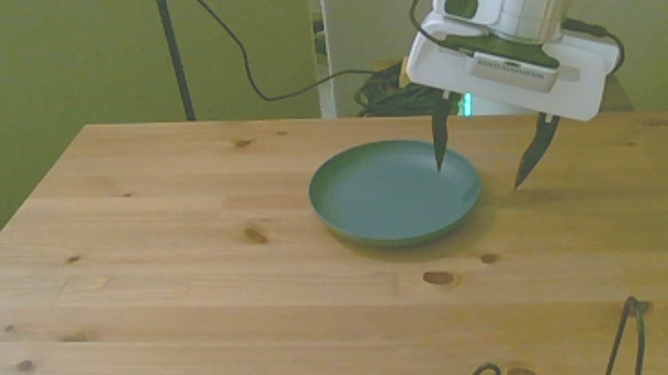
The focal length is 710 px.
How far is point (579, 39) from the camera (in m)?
0.695
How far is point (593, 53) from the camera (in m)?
0.686
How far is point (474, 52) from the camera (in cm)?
70.6
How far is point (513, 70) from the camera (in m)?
0.706
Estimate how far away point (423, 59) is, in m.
0.715
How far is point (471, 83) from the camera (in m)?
0.719
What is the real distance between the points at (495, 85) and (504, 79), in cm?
1.1
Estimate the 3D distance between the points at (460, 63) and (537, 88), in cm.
8.1
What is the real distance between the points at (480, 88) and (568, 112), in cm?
9.1
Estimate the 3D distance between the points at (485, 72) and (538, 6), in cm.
9.1
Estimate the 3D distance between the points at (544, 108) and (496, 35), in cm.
9.1
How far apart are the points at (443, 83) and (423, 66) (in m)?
0.027
